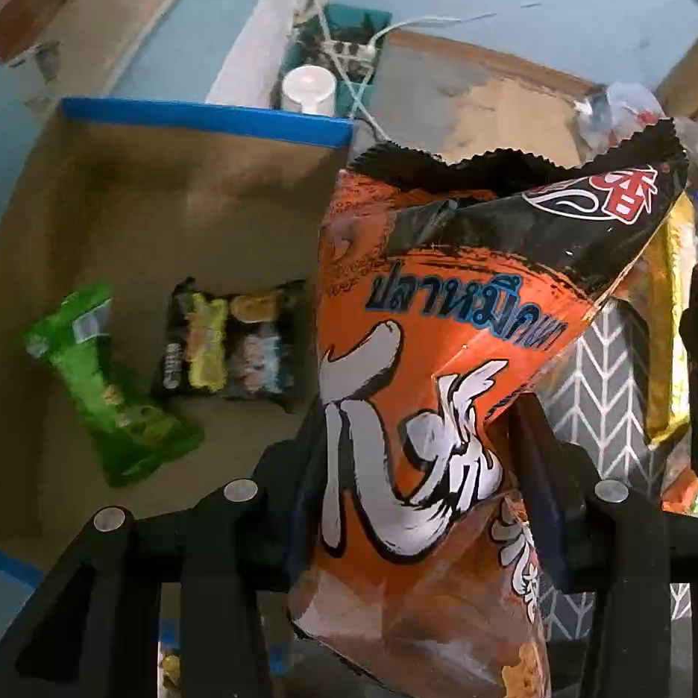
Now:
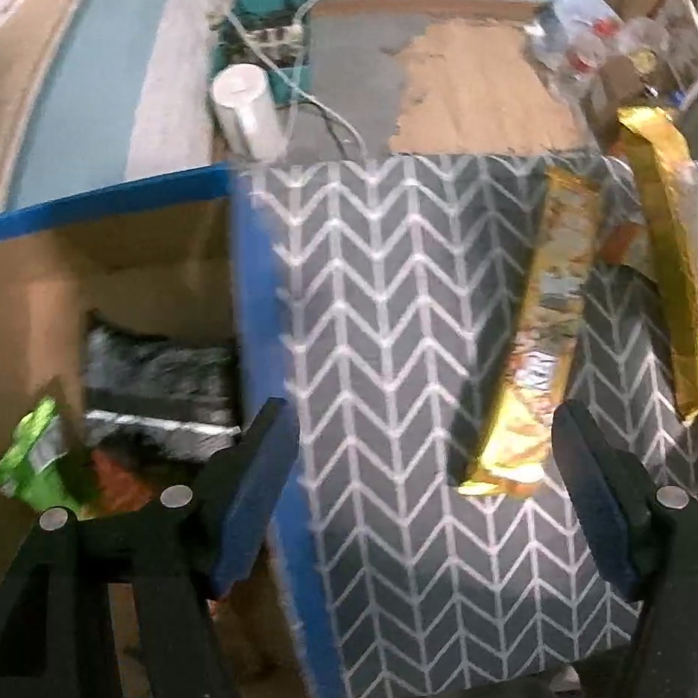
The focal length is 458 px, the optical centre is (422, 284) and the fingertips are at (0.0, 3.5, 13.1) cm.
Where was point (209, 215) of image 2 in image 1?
[312, 163]
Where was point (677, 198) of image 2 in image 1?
[676, 249]
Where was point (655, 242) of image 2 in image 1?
[652, 287]
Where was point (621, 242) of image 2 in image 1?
[624, 280]
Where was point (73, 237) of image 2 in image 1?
[190, 143]
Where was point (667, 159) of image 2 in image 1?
[675, 217]
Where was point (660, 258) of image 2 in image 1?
[653, 302]
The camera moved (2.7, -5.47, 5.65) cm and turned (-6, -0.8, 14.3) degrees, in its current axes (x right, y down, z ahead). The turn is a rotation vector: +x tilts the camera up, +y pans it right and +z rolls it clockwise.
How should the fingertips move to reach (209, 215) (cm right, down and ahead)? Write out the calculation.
Match in image 1: (312, 163)
Lens distortion: too large to triangulate
Estimated depth ≈ 22.5 cm
Right of the camera ≈ -11.4 cm
Down from the camera ≈ -3.7 cm
From the fingertips = (right, down, depth) - fingertips = (-11.4, -3.7, 22.5) - (0.0, 3.5, 13.1) = (-11.4, -7.2, 9.4) cm
Would closing now pinch that exact spot? no
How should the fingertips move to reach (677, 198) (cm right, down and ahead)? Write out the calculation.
Match in image 1: (676, 249)
Lens distortion: noticeable, but triangulation still works here
With the camera's turn undone = (676, 249) rotated by (6, 0.8, -14.3) degrees = (667, 135)
Disparity in y = 135 - 198 = -63 px
Pixels from centre = 135 - 284 = -149 px
Depth = (focal length × move down - pixels from centre × move ahead) / disparity = (458 × (-5.47) - (-149) × 5.65) / (-63) = (-2505.26 - (-841.85)) / (-63) = -1663.41 / (-63) = 26.4 cm
Right of the camera ≈ 16.8 cm
Down from the camera ≈ -5.6 cm
From the fingertips = (right, down, depth) - fingertips = (16.8, -5.6, 26.4) - (0.0, 3.5, 13.1) = (16.8, -9.1, 13.3) cm
Would closing now pinch that exact spot? no
